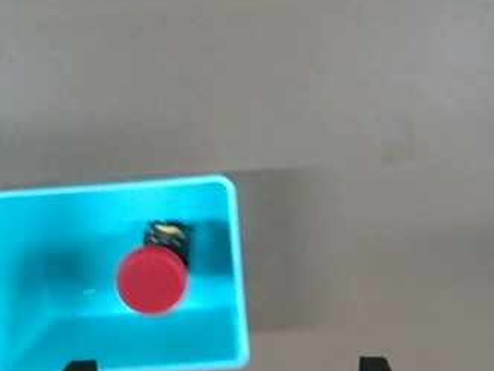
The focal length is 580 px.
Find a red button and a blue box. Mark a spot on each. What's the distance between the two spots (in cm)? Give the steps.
Red button: pixel (151, 277), depth ≈ 30.7 cm
Blue box: pixel (51, 246), depth ≈ 37.9 cm
Offset across the image ≈ 8.1 cm
Depth offset = 37.9 - 30.7 = 7.2 cm
Total distance = √(offset across the image² + depth offset²) = √(8.1² + 7.2²) = 10.8 cm
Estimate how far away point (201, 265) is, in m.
0.384
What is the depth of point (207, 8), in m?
0.363
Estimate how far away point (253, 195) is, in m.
0.380
